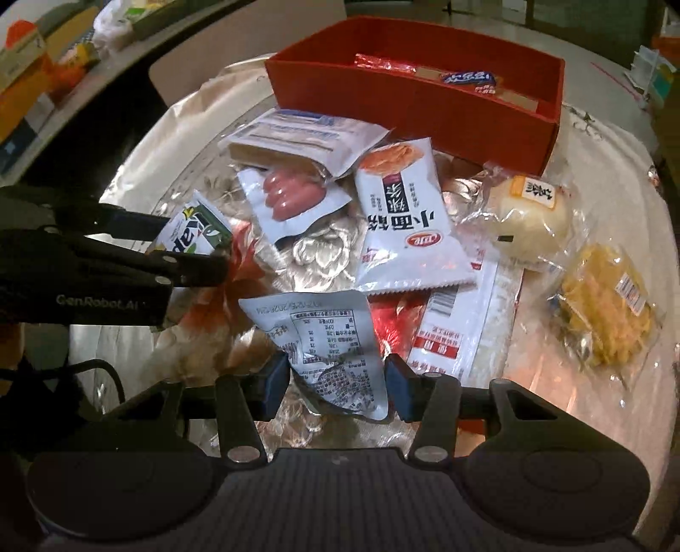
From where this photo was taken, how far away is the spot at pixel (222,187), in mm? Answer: 279 millimetres
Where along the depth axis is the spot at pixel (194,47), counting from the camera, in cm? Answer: 33.4 centimetres
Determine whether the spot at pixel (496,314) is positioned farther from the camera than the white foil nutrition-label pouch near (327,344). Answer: Yes
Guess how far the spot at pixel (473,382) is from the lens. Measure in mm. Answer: 163 millimetres
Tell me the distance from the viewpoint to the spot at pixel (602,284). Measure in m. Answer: 0.149 metres
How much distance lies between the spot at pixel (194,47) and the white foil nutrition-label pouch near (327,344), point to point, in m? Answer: 0.485 metres
